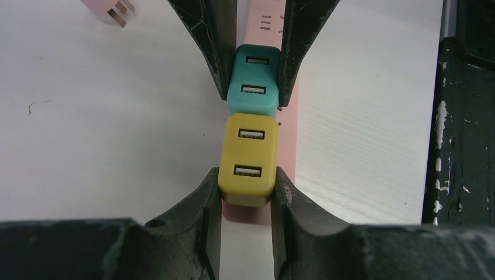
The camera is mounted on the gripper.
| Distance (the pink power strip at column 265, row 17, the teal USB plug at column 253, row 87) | 0.108 m |
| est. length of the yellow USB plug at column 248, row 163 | 0.043 m |
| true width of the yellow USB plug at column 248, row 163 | 0.025 m |
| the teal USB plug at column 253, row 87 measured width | 0.023 m |
